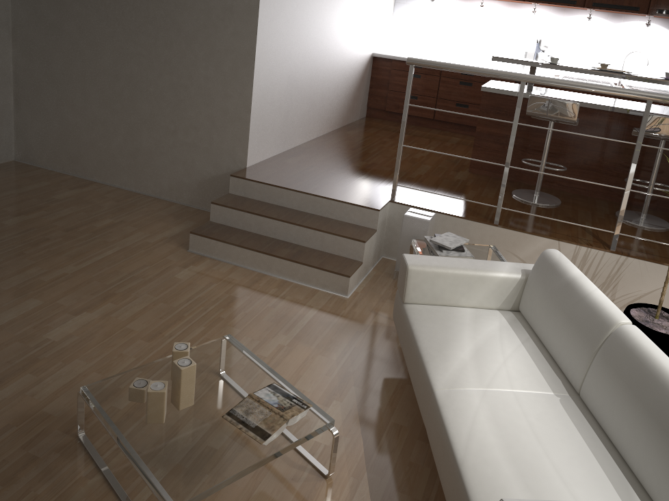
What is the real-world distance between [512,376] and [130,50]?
3926mm

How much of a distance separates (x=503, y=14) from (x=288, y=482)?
6180 millimetres

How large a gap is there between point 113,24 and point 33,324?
8.93 ft

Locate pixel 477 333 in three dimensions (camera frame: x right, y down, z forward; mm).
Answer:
(666, 382, 2892)

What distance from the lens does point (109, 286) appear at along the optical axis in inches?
146

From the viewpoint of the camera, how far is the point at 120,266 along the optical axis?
13.0ft

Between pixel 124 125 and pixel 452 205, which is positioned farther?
pixel 124 125

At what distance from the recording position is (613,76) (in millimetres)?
4543

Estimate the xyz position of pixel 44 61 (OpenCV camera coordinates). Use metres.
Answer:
(-2.60, -1.67, 5.17)

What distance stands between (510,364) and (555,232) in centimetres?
178

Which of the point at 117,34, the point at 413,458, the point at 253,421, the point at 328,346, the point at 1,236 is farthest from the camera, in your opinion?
the point at 117,34

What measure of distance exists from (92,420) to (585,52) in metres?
6.42

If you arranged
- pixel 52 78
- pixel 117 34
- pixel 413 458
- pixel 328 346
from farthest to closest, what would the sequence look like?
1. pixel 52 78
2. pixel 117 34
3. pixel 328 346
4. pixel 413 458

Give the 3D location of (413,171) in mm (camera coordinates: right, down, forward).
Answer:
(692, -685, 5199)

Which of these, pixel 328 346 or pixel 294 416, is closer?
pixel 294 416

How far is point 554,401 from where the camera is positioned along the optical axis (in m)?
2.49

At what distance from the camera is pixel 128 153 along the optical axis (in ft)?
16.9

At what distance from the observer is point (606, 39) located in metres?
6.61

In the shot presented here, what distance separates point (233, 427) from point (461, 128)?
5401 mm

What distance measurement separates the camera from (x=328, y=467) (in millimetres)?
2601

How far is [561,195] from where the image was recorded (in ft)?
16.5

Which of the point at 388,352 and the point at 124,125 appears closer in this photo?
the point at 388,352

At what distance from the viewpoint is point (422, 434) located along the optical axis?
112 inches
